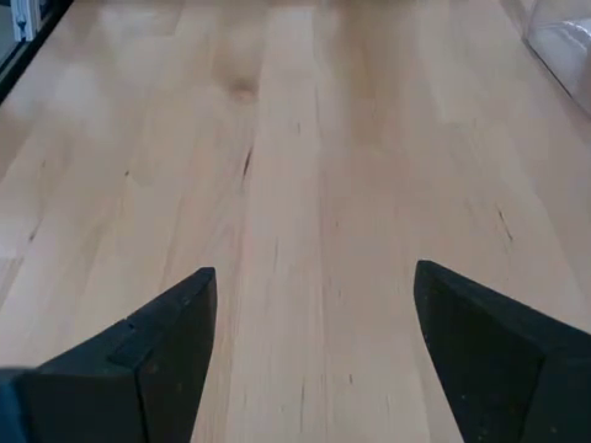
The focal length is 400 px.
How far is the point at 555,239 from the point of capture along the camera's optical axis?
24.7 cm

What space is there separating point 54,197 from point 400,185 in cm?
24.0

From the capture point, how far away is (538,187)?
271mm

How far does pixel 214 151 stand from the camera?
0.294 meters

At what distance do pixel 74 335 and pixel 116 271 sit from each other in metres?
0.042

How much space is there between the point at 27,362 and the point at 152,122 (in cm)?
19.4

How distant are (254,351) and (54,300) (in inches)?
4.79

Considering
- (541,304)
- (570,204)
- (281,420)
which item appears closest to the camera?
(281,420)

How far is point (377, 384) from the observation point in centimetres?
19.8

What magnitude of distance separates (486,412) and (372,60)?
13.21 inches

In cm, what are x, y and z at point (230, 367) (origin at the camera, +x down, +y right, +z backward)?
(7.4, -3.3, -20.2)

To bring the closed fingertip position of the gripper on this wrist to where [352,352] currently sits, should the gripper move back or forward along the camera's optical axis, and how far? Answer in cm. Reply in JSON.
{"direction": "forward", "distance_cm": 9.7}

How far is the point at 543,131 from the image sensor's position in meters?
0.303

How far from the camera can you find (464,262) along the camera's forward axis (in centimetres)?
23.8

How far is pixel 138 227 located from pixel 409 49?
285 mm

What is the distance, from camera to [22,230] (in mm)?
253

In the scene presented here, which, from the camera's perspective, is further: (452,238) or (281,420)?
(452,238)

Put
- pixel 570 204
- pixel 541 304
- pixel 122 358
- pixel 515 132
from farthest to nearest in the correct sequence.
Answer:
pixel 515 132
pixel 570 204
pixel 541 304
pixel 122 358

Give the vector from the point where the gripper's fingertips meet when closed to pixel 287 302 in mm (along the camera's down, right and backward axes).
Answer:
(27, -8, -114)

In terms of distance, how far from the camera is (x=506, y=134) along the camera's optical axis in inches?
11.86

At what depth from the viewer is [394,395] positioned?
0.638 ft

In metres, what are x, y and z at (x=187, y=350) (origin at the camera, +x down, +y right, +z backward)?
(0.025, -0.021, -0.077)

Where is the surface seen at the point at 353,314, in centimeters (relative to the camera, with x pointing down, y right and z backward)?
(5.1, 3.1, -21.9)

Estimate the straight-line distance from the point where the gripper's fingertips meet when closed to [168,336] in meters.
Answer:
0.050

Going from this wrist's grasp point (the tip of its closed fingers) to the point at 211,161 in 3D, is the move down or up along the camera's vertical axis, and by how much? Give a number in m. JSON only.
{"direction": "up", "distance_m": 0.062}

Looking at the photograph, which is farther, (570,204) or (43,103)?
(43,103)

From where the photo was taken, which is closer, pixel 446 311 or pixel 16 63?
pixel 446 311
